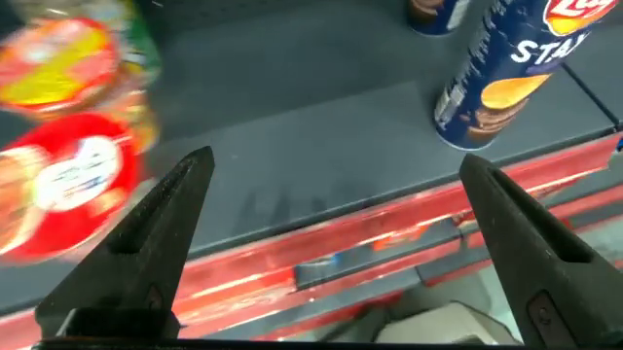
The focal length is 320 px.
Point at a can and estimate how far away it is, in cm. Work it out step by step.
Position in the image: (435, 15)
Opposite edges: (409, 17), (462, 17)
Size in the image = 462 - 409 = 53 px
Real size ≈ 6.1 cm
Distance from the camera = focal length · real size / size in the image = 320 · 6.1 / 53 = 36.8 cm
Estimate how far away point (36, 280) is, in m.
0.271
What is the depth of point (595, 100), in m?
0.326
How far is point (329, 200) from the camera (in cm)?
29.9
